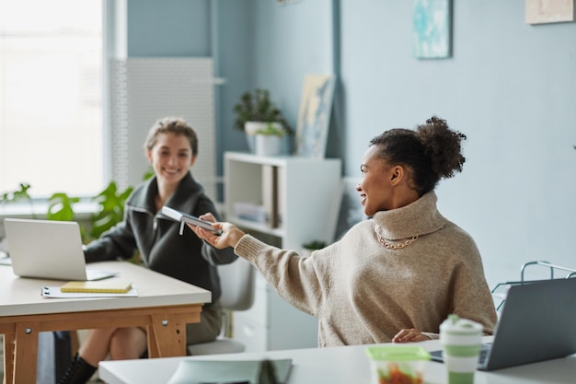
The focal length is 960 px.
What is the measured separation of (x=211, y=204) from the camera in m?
3.49

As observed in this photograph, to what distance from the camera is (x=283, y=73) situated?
486cm

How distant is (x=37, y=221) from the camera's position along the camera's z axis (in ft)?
10.5

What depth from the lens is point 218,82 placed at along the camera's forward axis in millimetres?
5062

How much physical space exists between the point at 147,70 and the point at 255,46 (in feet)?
2.04

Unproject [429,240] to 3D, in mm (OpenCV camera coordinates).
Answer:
(349, 120, 2361)

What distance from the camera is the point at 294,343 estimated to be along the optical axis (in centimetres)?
425

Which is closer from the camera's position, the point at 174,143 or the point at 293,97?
the point at 174,143

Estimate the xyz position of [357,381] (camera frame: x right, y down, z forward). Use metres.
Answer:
(0.13, 0.36, 1.83)

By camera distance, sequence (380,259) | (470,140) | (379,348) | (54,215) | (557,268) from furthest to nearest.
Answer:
1. (54,215)
2. (470,140)
3. (557,268)
4. (380,259)
5. (379,348)

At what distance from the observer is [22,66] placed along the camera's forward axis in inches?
197

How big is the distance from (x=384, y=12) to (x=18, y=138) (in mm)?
2136

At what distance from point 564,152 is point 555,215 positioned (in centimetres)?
20

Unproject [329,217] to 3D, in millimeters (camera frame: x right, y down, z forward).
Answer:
(191, 118, 4367)

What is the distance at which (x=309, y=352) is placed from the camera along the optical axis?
2.06m

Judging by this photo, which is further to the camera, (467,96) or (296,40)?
(296,40)

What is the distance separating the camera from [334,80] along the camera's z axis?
4332 mm

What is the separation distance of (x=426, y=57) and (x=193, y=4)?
1866 mm

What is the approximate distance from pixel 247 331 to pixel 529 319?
8.54 ft

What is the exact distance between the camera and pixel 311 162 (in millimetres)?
4305

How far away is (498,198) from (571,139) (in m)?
0.42

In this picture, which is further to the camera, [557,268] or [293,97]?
[293,97]

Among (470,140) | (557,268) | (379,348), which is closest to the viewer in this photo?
(379,348)
